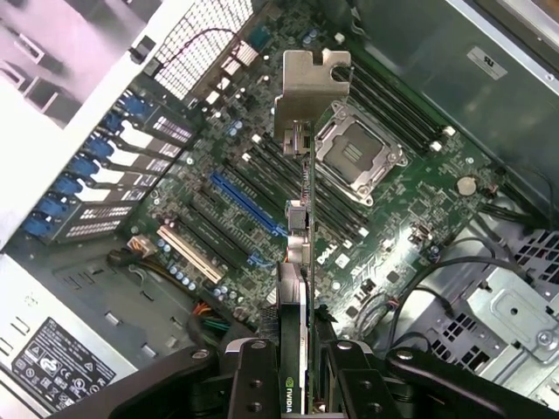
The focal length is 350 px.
Compute the position of the processor socket relative to the camera in centimeters. Axis convention: x right, y down, z forward. Answer: (8.5, -6.4, 36.6)
